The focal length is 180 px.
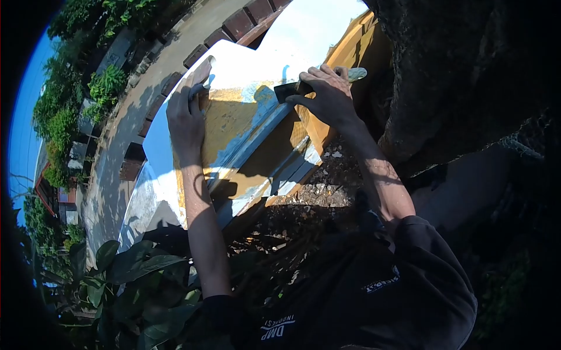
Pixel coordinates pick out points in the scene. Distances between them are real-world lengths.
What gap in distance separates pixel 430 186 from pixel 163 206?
154.2cm

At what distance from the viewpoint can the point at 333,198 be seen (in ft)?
4.524

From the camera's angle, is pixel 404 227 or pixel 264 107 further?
pixel 264 107

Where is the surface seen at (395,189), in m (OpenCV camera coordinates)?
(0.210, 0.039, 0.289)

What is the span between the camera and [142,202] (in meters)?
0.470

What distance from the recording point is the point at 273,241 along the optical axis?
55.59 inches

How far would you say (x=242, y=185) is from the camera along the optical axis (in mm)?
615

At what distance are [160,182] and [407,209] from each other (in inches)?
24.58

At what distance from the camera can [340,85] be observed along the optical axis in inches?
11.63

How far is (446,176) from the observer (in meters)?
0.925

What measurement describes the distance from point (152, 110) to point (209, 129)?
44.3cm

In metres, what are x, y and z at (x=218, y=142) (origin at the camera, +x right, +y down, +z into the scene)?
(-0.139, -0.057, 0.361)

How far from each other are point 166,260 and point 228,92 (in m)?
0.364

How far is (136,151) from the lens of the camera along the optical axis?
69.2cm

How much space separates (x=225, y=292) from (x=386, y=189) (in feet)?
1.178

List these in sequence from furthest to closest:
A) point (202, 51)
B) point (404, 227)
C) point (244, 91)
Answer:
point (202, 51), point (244, 91), point (404, 227)

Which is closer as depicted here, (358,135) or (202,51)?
(358,135)

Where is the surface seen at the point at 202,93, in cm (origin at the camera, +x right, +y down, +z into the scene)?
(-17.4, -16.2, 33.3)

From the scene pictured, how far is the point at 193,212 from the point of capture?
0.306 meters

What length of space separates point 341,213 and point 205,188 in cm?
122.9

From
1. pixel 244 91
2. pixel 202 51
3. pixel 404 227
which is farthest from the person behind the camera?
pixel 202 51

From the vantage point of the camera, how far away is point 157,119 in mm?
383
